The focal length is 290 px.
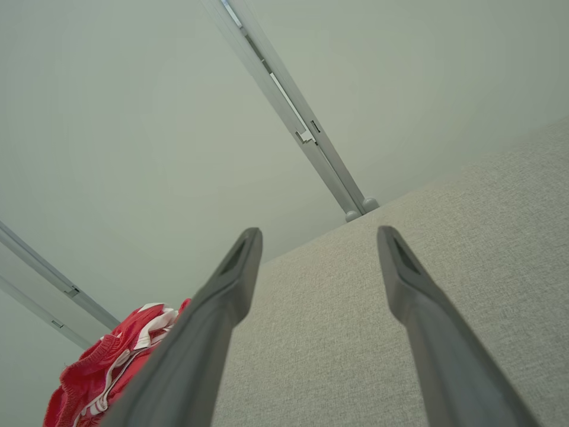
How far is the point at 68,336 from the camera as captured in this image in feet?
3.186

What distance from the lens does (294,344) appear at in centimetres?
31.1

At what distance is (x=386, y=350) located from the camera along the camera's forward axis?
0.781 ft

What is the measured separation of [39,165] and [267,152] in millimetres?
654

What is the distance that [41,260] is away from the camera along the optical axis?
1.013 m

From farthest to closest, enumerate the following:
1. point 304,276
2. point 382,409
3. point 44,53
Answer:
point 44,53
point 304,276
point 382,409

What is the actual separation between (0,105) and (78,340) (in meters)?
0.726

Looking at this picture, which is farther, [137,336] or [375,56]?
[375,56]

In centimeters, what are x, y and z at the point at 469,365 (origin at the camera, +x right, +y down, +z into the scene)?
(3.9, 3.2, 5.7)

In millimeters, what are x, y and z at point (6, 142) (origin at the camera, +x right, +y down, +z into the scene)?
(-764, -197, 841)

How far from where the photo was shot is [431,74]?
1.985 ft

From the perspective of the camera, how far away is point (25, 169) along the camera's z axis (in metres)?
0.871

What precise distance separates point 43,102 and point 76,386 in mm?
705

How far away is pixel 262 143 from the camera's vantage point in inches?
28.71

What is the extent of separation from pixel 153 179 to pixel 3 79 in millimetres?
438

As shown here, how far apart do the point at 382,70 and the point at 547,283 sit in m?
0.561

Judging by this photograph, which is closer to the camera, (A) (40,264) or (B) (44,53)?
(B) (44,53)

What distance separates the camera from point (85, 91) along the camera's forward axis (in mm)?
742

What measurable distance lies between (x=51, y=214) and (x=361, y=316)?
1016 millimetres

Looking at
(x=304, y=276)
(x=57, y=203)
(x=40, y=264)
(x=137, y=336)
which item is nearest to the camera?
(x=304, y=276)

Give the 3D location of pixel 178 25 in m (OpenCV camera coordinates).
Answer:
(-0.229, -0.408, 0.643)

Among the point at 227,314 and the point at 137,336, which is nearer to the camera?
the point at 227,314

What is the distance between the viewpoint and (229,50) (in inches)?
25.57
